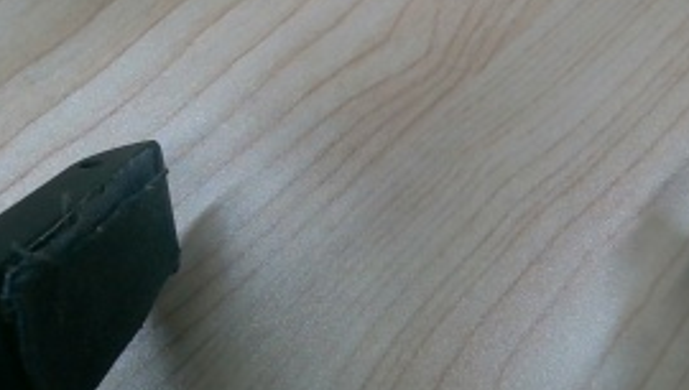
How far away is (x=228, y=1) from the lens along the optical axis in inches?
5.03

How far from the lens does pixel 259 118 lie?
0.12 meters

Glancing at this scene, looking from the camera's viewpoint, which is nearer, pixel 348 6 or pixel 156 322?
pixel 156 322

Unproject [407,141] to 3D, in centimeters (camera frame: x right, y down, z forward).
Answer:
(1.3, -1.1, 11.0)

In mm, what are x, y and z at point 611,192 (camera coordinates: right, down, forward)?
(51, 0, 102)

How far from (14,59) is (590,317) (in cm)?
13.1

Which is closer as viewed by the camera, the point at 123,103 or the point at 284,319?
the point at 284,319

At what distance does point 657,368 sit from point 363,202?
0.194 ft

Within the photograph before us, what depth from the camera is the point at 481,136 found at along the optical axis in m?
0.11

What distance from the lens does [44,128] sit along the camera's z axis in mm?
121

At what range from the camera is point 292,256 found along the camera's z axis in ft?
0.34

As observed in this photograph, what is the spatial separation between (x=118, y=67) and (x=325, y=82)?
0.05 m

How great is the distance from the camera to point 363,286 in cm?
10.1

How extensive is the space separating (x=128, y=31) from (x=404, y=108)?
6.5 centimetres

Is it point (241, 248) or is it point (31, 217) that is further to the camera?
point (241, 248)

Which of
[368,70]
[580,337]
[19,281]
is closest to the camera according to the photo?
[19,281]

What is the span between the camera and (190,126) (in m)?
0.12

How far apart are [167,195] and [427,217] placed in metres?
0.05

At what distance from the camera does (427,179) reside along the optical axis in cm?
10.7

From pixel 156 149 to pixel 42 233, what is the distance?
2.6cm

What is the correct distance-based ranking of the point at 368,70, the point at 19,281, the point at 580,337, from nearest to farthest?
the point at 19,281 < the point at 580,337 < the point at 368,70

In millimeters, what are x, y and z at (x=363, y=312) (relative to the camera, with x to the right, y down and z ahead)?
(4, 21, 100)

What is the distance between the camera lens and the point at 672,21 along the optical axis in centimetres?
11.3
